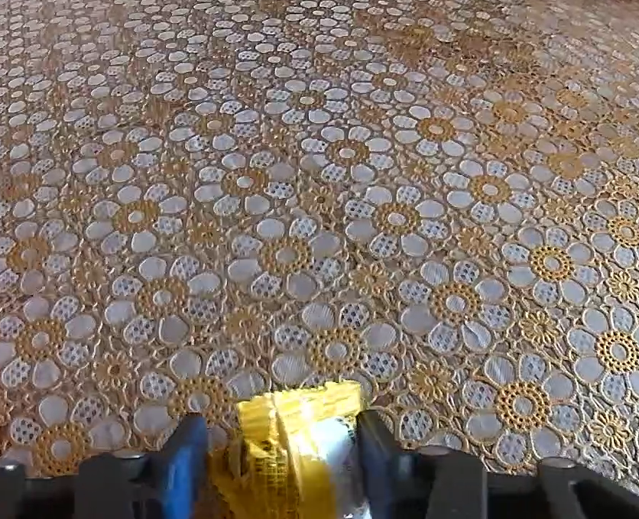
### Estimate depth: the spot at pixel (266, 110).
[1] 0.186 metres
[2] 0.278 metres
[2]

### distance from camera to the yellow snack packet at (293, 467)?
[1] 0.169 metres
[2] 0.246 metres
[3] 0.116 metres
[3]

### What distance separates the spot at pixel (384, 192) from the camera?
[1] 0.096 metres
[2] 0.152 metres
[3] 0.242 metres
[3]

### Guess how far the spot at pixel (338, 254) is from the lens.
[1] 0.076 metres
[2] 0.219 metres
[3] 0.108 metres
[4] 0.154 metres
[2]

